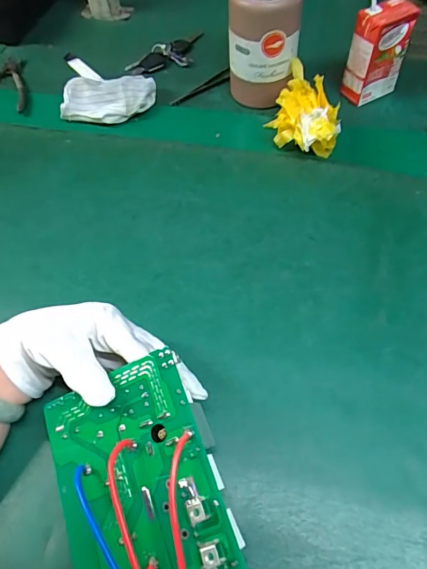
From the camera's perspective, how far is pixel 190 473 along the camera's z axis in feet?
0.856

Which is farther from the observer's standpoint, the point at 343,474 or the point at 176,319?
the point at 176,319

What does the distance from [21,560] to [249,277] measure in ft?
1.017

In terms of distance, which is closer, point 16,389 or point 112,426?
point 112,426

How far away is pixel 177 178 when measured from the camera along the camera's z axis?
0.507 metres

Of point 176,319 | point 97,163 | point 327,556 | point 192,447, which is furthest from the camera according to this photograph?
point 97,163

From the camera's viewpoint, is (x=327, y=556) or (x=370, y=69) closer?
(x=327, y=556)

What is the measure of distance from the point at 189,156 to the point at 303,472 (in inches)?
15.32

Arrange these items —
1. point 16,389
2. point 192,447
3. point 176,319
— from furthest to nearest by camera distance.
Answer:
point 176,319
point 16,389
point 192,447

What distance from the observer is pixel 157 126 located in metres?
0.561

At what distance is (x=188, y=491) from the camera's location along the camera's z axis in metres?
0.257

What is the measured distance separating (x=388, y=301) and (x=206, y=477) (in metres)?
0.256

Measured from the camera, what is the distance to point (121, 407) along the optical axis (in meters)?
0.290

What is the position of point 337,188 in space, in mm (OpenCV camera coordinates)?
(147, -114, 488)

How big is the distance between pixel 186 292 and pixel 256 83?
12.63 inches

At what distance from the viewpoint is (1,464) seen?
344 millimetres

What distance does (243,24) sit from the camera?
1.625 ft

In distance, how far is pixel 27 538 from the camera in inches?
12.60

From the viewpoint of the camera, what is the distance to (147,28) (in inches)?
29.04

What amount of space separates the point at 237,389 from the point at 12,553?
21.6 cm

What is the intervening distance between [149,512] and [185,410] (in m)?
0.066

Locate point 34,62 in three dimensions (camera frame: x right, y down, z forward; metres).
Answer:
(-0.294, -0.364, 0.672)

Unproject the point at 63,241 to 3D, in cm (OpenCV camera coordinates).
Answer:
(-17.3, -4.9, 47.1)
